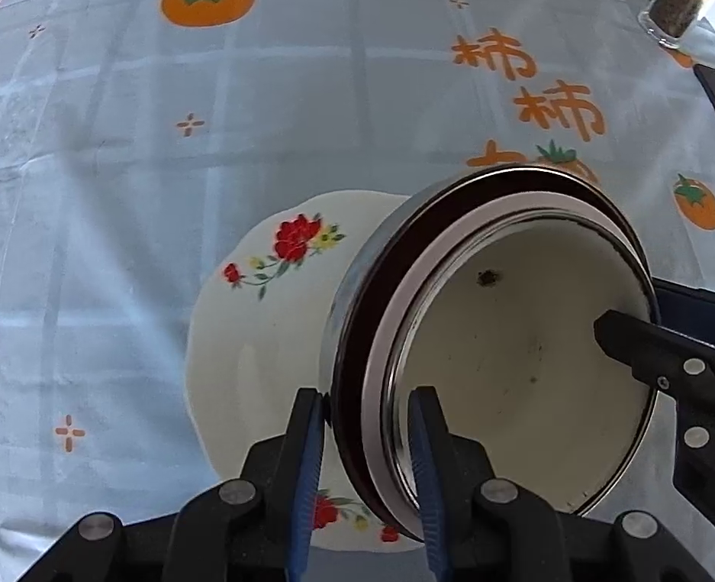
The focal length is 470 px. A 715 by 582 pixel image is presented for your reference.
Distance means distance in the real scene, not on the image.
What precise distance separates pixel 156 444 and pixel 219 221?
0.451 ft

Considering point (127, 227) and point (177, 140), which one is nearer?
point (127, 227)

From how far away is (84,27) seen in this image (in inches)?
13.08

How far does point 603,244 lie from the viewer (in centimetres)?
14.0

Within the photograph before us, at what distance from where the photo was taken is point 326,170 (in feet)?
0.98

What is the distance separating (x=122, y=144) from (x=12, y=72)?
180mm

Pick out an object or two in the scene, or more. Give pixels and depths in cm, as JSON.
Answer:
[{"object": "steel bowl", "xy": [517, 358], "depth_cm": 17.2}, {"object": "round table", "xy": [342, 75], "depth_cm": 32.9}]

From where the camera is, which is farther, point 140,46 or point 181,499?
point 140,46

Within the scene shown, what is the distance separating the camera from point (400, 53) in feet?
1.13

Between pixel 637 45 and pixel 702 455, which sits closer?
pixel 702 455

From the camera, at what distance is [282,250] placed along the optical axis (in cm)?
23.5

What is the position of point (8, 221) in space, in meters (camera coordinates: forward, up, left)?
(0.264, 0.048, 0.250)

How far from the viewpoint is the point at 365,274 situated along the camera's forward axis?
117mm

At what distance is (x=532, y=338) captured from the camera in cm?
17.1

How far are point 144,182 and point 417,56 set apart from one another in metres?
0.23

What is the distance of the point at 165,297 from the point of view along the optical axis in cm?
25.9

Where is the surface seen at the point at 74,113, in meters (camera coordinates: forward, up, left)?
(0.298, 0.136, 0.221)

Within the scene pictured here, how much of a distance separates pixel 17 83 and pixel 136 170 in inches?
7.29
